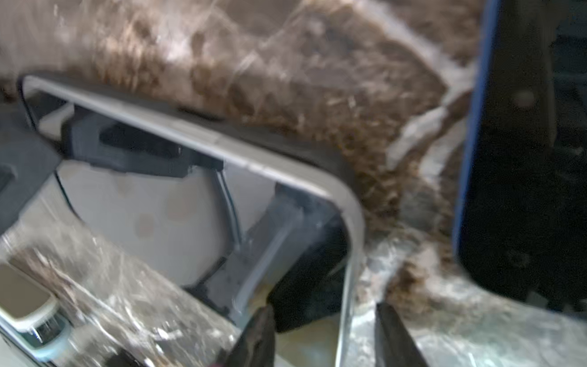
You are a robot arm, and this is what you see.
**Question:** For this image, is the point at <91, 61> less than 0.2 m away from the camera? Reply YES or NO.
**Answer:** YES

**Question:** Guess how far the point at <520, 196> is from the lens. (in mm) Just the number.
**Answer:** 53

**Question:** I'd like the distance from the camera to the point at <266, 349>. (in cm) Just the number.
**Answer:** 9.1

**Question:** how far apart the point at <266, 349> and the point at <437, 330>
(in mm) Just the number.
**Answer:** 51

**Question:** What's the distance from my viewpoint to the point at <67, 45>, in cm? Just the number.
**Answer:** 12.5

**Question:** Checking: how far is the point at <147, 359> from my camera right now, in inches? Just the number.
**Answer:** 9.7

